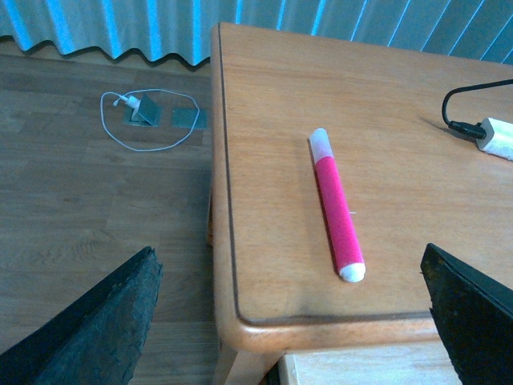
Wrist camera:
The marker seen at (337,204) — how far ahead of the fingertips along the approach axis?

3.9 in

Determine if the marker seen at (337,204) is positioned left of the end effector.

no

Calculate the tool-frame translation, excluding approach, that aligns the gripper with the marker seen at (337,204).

right: 1.7 in / down: 1.7 in

